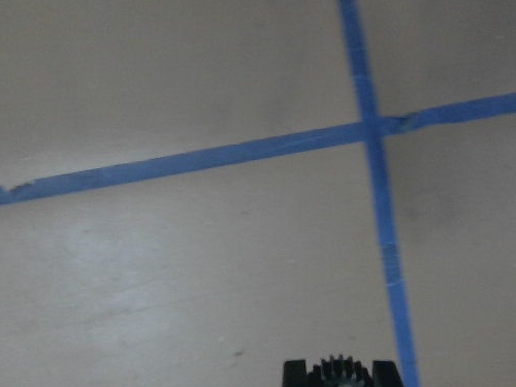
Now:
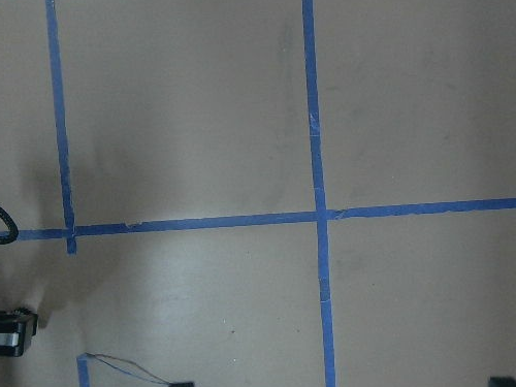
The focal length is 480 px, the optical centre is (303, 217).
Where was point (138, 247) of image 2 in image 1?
[34, 229]
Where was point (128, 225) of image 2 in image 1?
[8, 189]
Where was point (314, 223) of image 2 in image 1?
[360, 145]
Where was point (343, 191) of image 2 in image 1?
[408, 77]
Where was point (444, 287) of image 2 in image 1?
out of view
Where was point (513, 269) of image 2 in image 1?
out of view
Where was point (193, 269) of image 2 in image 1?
[148, 257]
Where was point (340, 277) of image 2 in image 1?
[414, 236]
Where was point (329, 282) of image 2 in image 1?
[396, 247]
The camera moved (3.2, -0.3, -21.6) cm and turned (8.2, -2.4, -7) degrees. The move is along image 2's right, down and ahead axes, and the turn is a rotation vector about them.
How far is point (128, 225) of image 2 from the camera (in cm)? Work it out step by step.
In image 1: (8, 189)
Lens distortion: small
Without the rotation = (8, 189) rotated by (-8.2, 2.4, 7) degrees = (37, 224)
Disparity in x = 37 - 128 = -91 px
Pixels from centre = 37 - 303 = -266 px
Depth = (focal length * move right - pixels from centre * move ahead) / disparity = (480 * 3.2 - (-266) * (-21.6)) / (-91) = (1536 - 5745.6) / (-91) = -4209.6 / (-91) = 46.3 cm
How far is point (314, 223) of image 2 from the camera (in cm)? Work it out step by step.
In image 1: (360, 145)
Lens distortion: small
Without the rotation = (360, 145) rotated by (-8.2, 2.4, 7) degrees = (384, 222)
Disparity in x = 384 - 314 = 70 px
Pixels from centre = 384 - 303 = 81 px
Depth = (focal length * move right - pixels from centre * move ahead) / disparity = (480 * 3.2 - 81 * (-21.6)) / 70 = (1536 - (-1749.6)) / 70 = 3285.6 / 70 = 46.9 cm
